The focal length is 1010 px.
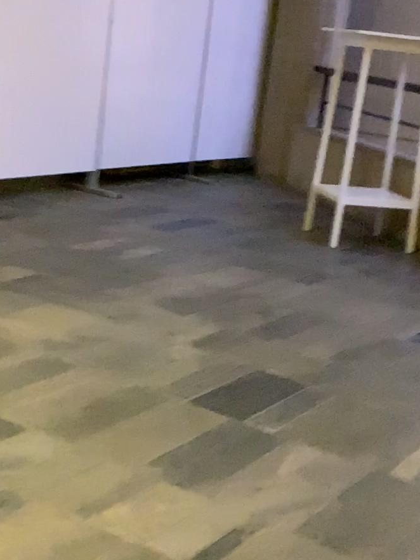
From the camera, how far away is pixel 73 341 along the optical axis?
11.4ft

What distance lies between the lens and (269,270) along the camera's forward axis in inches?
190

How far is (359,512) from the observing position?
2.48 m

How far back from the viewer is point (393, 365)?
12.0 feet

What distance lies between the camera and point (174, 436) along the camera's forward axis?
9.14ft

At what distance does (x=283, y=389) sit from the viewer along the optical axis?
10.8ft

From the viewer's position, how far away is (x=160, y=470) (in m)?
2.57
